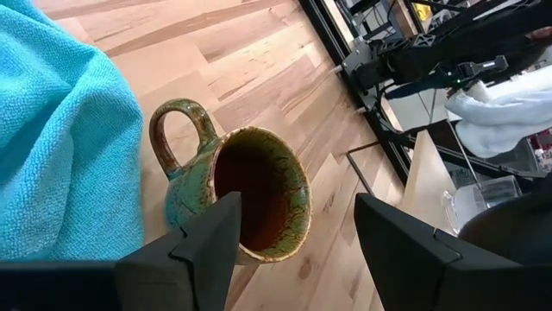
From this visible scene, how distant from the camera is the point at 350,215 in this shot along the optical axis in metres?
0.496

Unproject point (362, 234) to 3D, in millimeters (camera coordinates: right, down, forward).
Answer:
(30, 27, 98)

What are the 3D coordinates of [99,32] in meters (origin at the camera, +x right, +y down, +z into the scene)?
(-0.172, -0.121, 0.267)

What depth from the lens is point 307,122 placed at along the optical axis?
1.575 ft

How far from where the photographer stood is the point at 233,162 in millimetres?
253

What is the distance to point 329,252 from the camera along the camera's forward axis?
42.5cm

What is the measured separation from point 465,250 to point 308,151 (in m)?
0.397

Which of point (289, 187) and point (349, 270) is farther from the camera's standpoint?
point (349, 270)

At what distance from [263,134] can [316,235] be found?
0.789ft

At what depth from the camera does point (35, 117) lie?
192 millimetres

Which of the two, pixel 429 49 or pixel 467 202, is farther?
pixel 429 49

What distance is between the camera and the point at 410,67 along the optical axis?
564 millimetres

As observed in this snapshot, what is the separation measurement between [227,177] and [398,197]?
21.09 inches

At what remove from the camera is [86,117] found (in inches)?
8.53

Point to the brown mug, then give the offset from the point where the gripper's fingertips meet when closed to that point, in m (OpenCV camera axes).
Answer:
(263, 190), offset (-0.024, 0.012, 0.157)

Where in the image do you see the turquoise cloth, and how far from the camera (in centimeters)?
(60,155), 19.3 centimeters

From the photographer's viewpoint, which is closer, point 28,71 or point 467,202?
point 28,71

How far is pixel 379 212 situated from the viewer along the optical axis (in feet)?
0.280

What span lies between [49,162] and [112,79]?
0.079m
